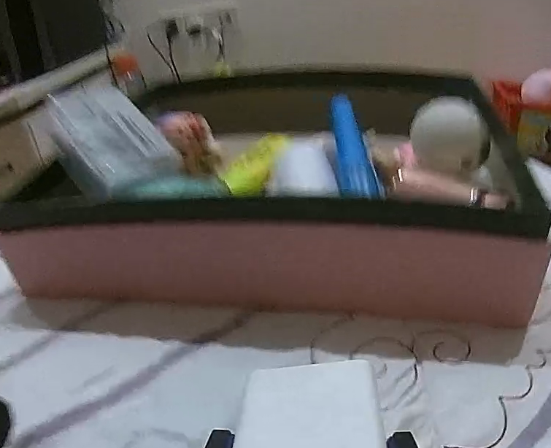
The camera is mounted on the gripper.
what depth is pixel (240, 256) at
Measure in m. 0.19 m.
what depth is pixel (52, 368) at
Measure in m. 0.19 m.
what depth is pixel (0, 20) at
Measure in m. 0.99 m.
